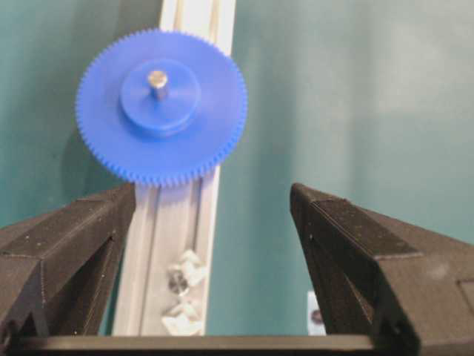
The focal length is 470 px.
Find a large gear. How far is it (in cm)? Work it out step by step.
Pixel: (164, 135)
Endpoints: (77, 96), (244, 120)
Apparent size = √((244 − 77)² + (120 − 96)²) = 169 px
Real size ≈ 12.6 cm
Distance = focal length × real size ÷ apparent size = 470 × 12.6 ÷ 169 = 35.0 cm
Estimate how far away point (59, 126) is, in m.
0.396
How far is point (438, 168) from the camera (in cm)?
39.1
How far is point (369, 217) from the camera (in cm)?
12.2
